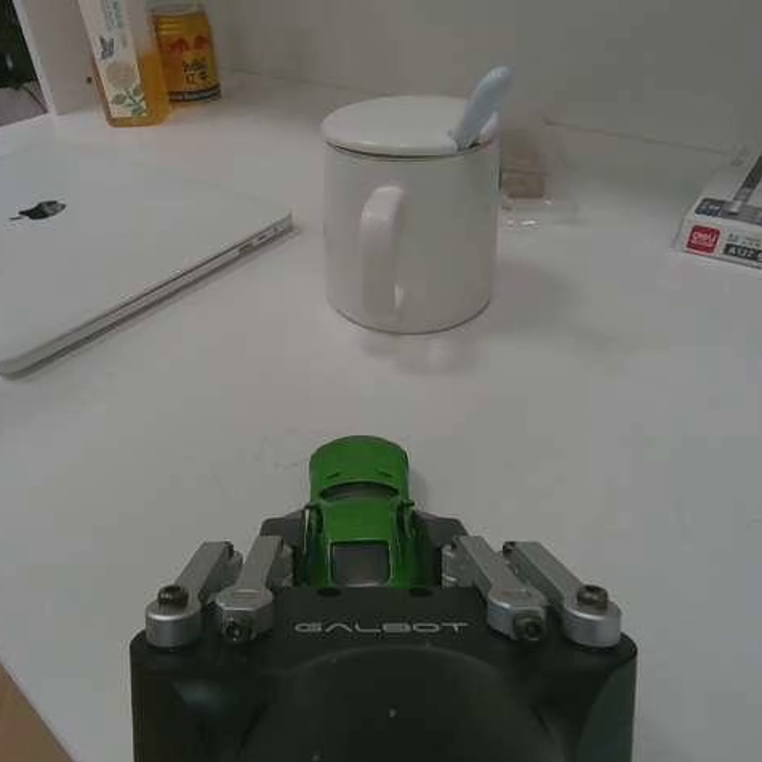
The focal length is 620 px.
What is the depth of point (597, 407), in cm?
26.4
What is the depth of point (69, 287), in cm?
35.0
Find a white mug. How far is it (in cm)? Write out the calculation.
Pixel: (410, 210)
Edge pixels: (411, 96), (411, 332)
Size in the image = 332 - 96 = 236 px
True size ≈ 11.3 cm
Distance from the camera = focal length × true size / size in the image = 620 × 11.3 / 236 = 29.7 cm
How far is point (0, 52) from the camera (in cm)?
208.0
